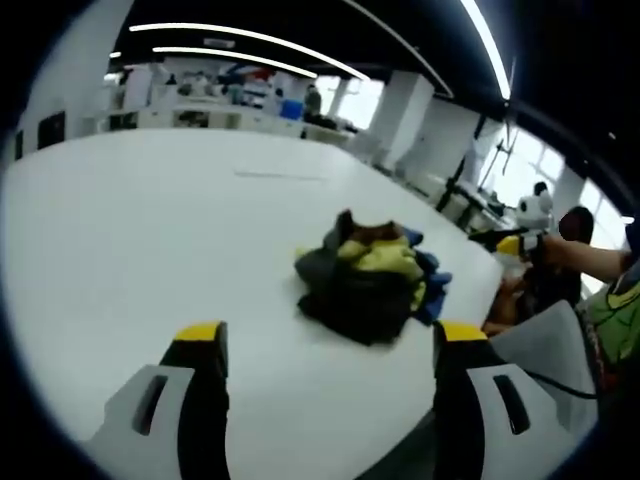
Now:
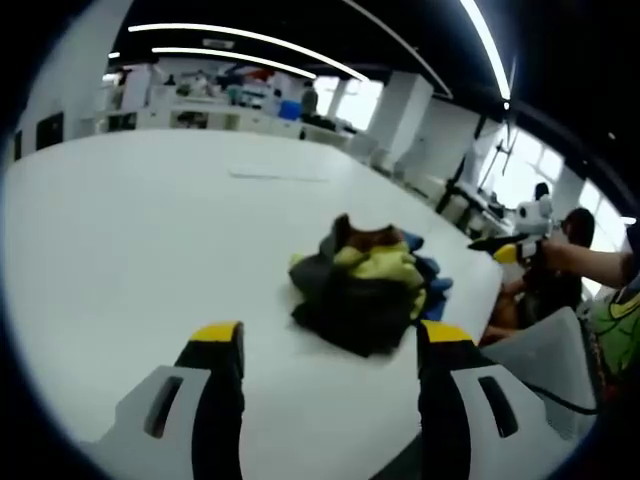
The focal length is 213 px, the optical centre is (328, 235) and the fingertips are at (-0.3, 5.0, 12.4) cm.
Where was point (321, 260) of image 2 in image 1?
[325, 254]
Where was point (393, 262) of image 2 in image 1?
[394, 255]
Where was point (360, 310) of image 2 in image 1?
[363, 300]
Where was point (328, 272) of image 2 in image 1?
[332, 265]
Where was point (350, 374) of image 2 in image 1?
[353, 363]
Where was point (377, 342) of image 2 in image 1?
[379, 331]
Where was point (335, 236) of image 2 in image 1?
[338, 231]
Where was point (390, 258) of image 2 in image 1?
[391, 252]
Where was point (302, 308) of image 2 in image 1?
[307, 299]
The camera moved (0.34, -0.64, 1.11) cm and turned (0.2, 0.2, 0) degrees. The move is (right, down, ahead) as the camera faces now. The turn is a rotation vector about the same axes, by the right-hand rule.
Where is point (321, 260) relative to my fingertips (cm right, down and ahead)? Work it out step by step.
Same point in image 1: (325, 254)
Lens distortion: small
Without the rotation = (325, 254) rotated by (-0.2, -0.2, 0) degrees = (324, 255)
Disparity in y = 255 − 260 = -5 px, too small to triangulate
Depth ≈ 24.7 cm
Right of the camera = (x − centre x) × depth / focal length = (321 − 328) × 24.7 / 213 = -0.8 cm
Down from the camera = (y − centre y) × depth / focal length = (260 − 235) × 24.7 / 213 = 2.9 cm
From the fingertips = (right, down, depth) − fingertips = (-0.8, 2.9, 24.7) − (-0.3, 5.0, 12.4) = (-0.5, -2.1, 12.3) cm
Would closing now pinch that exact spot? no
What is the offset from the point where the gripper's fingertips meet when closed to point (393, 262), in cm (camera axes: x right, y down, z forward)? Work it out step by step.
Same point in image 1: (394, 255)
Lens distortion: small
Without the rotation = (394, 255) rotated by (-0.2, -0.2, 0) degrees = (393, 256)
Disparity in y = 256 − 262 = -6 px, too small to triangulate
Depth ≈ 25.2 cm
Right of the camera ≈ 8.0 cm
Down from the camera ≈ 3.3 cm
From the fingertips = (right, down, depth) − fingertips = (8.0, 3.3, 25.2) − (-0.3, 5.0, 12.4) = (8.3, -1.7, 12.8) cm
Would closing now pinch that exact spot? no
